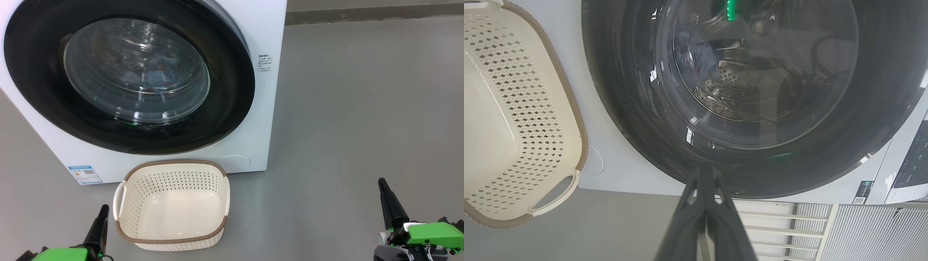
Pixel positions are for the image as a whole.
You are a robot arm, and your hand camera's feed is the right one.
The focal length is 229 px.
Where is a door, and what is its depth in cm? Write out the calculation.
Pixel: (884, 111)
Endpoints: (595, 85), (919, 85)
Span in pixels = 919 - 595 = 324 px
Physical span ≈ 45.2 cm
Depth = focal length × physical span / span in pixels = 229 × 45.2 / 324 = 31.9 cm
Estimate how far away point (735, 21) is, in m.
0.337
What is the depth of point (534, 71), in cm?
38.2
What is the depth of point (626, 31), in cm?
30.9
